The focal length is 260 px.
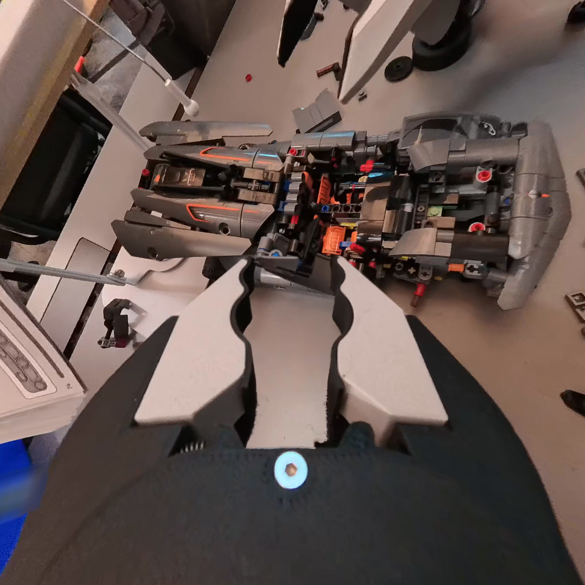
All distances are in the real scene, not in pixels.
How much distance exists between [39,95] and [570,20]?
360mm

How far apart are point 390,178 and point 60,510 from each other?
200 millimetres

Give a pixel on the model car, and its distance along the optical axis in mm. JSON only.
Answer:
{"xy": [353, 204], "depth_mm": 186}

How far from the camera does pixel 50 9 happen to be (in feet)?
0.472

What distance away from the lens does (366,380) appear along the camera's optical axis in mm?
71

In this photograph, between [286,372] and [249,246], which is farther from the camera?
[286,372]

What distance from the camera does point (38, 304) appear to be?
0.420 metres

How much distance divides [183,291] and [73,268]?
240 millimetres

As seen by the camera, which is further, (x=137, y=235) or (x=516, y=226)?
(x=137, y=235)

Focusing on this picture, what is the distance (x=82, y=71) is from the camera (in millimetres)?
2353

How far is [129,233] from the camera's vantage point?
19.4 cm

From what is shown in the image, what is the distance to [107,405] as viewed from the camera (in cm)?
6.5

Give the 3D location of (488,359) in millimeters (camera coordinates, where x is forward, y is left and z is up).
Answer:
(165, -122, -41)

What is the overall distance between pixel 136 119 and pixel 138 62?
2425 millimetres

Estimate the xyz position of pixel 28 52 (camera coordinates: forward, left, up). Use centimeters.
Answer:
(14.4, 14.6, 13.3)

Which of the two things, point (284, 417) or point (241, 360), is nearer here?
point (241, 360)

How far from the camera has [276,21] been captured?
1.060 ft

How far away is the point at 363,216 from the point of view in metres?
0.174
